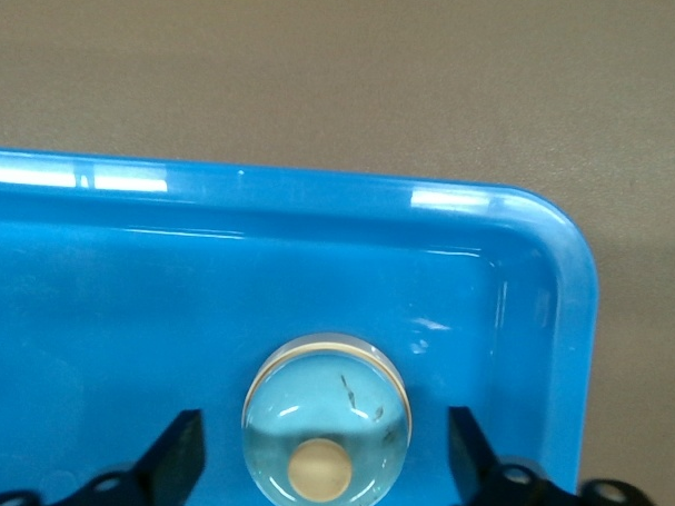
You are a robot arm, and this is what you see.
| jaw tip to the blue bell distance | 29mm |
